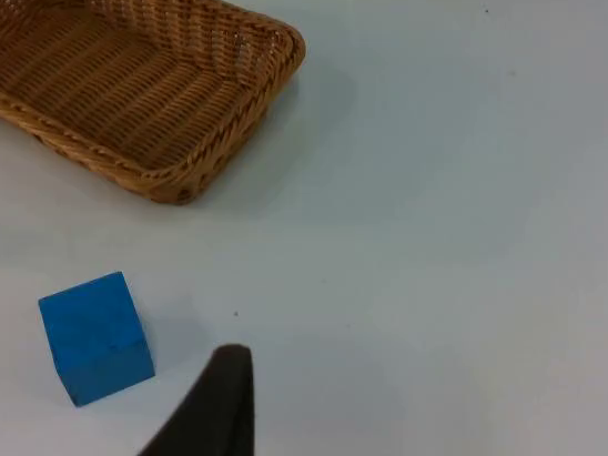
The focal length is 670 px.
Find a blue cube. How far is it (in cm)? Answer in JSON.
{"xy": [97, 337], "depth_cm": 38.1}
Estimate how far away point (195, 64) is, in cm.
58.6
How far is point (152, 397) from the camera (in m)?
0.410
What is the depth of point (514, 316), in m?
0.447
